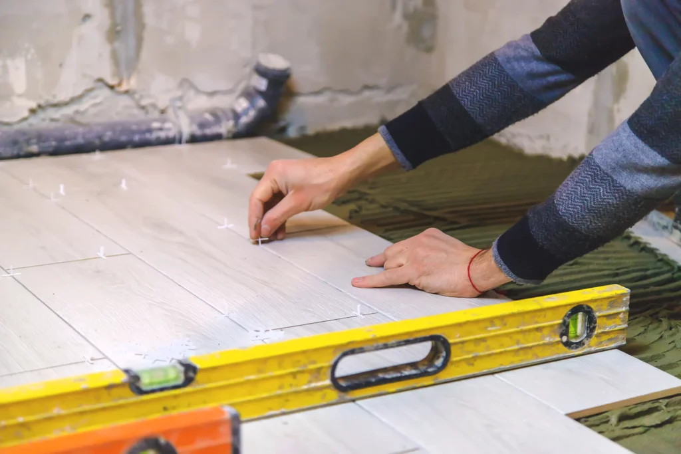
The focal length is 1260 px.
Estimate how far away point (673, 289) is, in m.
1.880
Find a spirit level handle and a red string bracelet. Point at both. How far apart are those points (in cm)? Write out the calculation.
Spirit level handle: pixel (394, 371), depth ~ 150.8 cm
Red string bracelet: pixel (469, 270), depth ~ 169.6 cm
Offset in the image plane ~ 15.8 cm
Depth offset = 169.6 - 150.8 = 18.8 cm
Distance = sqrt(offset in the image plane**2 + depth offset**2) = sqrt(15.8**2 + 18.8**2) = 24.6 cm
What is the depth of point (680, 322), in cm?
174.6
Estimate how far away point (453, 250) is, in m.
1.726
